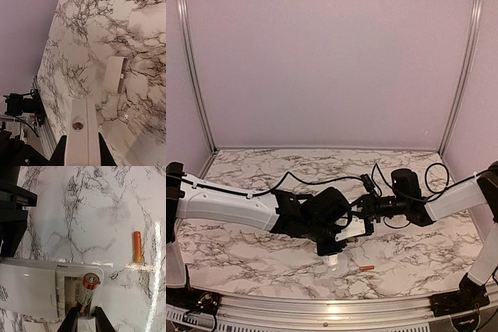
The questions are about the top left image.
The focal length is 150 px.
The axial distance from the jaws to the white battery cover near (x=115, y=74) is 0.119 m.
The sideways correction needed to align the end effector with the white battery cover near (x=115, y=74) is 0.054 m right.
